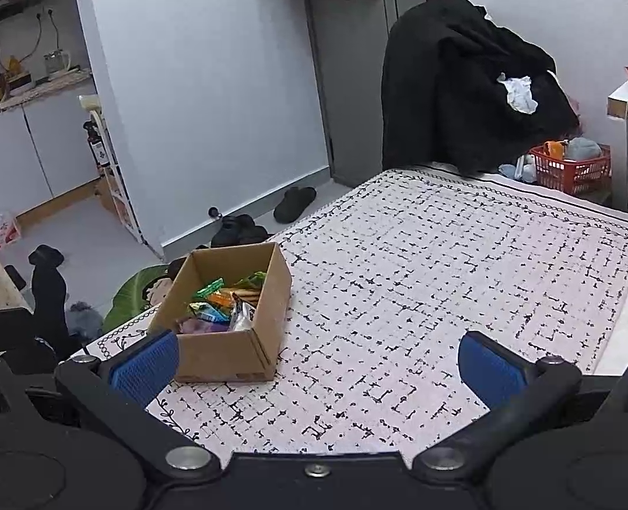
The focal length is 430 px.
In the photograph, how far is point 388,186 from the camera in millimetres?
953

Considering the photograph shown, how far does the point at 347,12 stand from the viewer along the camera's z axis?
1.58 meters

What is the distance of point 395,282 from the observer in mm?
690

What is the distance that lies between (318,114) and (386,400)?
172.4cm

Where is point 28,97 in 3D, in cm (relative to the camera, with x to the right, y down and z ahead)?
(-171.2, -91.1, 207.0)

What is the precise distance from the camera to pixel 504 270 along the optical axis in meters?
0.65

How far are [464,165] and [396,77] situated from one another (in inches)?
10.16

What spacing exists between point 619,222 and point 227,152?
1.49 metres

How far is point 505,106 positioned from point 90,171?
98.61 inches

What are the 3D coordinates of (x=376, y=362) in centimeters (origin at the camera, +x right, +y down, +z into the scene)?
(8.1, 14.0, 55.1)

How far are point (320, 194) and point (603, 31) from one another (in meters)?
1.45

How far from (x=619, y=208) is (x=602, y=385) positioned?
97.9cm

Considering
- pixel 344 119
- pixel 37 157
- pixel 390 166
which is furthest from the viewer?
pixel 37 157

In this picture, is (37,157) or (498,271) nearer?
(498,271)

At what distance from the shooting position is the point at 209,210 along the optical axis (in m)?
1.81

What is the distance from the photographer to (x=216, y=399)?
1.817 ft

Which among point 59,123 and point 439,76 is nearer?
point 439,76

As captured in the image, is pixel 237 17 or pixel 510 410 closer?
pixel 510 410

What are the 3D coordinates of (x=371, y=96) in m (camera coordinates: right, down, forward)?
(0.238, -0.657, 1.717)

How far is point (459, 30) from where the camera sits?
0.87 metres

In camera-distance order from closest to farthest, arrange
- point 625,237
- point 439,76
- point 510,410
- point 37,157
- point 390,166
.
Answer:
point 510,410 < point 625,237 < point 439,76 < point 390,166 < point 37,157

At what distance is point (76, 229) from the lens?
7.062ft

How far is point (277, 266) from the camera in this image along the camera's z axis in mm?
642
